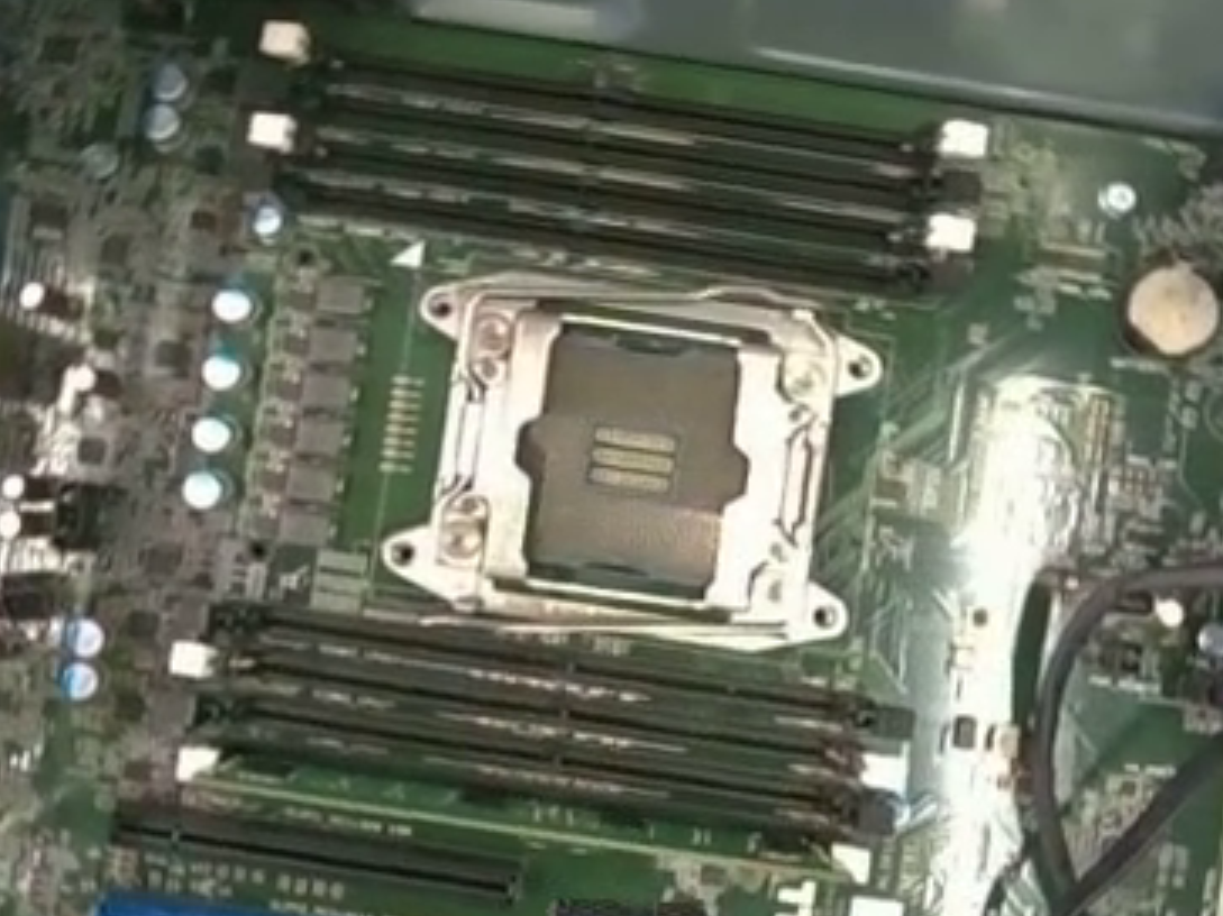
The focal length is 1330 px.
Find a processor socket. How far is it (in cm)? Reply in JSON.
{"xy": [635, 432], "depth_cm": 29.8}
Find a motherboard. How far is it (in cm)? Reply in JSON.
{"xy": [493, 483], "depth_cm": 29.4}
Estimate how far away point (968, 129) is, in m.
0.285
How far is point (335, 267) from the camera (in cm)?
30.2
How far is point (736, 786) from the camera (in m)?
0.294
